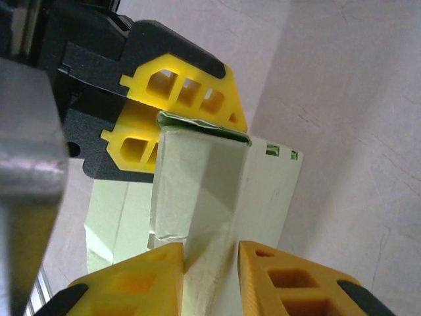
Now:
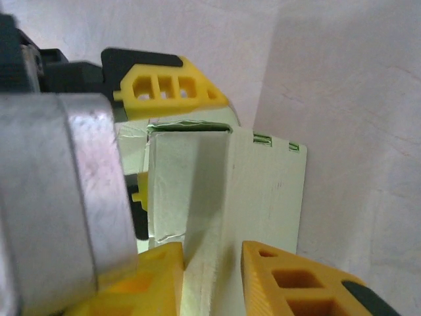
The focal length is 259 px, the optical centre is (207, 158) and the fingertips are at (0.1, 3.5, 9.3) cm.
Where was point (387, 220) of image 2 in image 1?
[392, 259]
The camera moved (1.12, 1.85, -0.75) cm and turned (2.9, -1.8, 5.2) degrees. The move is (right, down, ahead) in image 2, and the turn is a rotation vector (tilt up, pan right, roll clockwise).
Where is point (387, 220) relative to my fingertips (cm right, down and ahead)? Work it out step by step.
In image 1: (392, 259)
Lens distortion: small
Corrected for the turn = (392, 259) rotated by (-2.9, 1.8, -5.2) degrees = (418, 259)
Shift in y = 259 - 220 = 39 px
Pixels from centre = 259 - 158 = 101 px
Depth = (focal length * move down - pixels from centre * move ahead) / shift = (259 * 1.85 - 101 * (-0.75)) / 39 = (479.15 - (-75.75)) / 39 = 554.9 / 39 = 14.2 cm
Right of the camera = (x - centre x) * depth / focal length = (387 - 207) * 14.2 / 259 = 9.9 cm
Down from the camera = (y - centre y) * depth / focal length = (220 - 158) * 14.2 / 259 = 3.4 cm
From the fingertips = (right, down, depth) - fingertips = (9.9, 3.4, 14.2) - (0.1, 3.5, 9.3) = (9.8, -0.1, 4.9) cm
Between the fingers? no
